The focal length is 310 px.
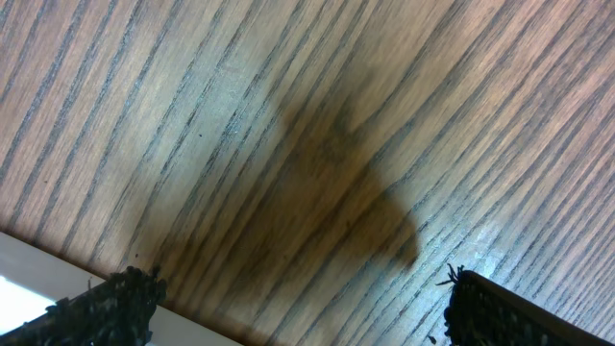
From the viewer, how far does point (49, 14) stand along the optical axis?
9.7 cm

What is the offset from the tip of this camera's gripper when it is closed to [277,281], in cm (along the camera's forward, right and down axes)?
(1.7, -1.0, 0.5)

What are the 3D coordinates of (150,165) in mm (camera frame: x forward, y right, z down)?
(105, -52, -2)

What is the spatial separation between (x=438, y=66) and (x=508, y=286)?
0.085 m

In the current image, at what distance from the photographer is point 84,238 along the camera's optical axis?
10.9 centimetres

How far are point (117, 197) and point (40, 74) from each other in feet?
0.151

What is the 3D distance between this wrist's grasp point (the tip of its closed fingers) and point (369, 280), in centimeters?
3.0

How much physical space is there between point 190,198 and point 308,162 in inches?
1.67

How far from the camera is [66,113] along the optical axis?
102 millimetres

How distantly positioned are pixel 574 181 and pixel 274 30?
0.380 ft

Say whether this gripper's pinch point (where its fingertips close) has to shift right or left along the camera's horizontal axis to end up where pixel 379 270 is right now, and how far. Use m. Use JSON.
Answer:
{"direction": "right", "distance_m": 0.027}

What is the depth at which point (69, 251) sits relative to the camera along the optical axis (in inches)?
4.29

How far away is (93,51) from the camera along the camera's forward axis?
0.099m

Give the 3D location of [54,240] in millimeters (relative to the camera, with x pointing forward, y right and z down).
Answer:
(108, -88, 24)

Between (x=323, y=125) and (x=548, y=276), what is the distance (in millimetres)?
101

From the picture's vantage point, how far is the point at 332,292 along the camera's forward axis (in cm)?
11.4

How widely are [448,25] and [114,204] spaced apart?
0.414 feet

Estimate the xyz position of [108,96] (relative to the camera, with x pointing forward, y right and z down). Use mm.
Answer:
(101, -64, -25)

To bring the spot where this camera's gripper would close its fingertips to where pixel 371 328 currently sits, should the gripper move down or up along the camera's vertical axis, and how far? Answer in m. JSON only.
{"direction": "down", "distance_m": 0.024}

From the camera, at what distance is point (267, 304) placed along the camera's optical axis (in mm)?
114

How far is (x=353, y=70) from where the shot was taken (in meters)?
0.102

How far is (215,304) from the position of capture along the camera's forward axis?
0.371 feet
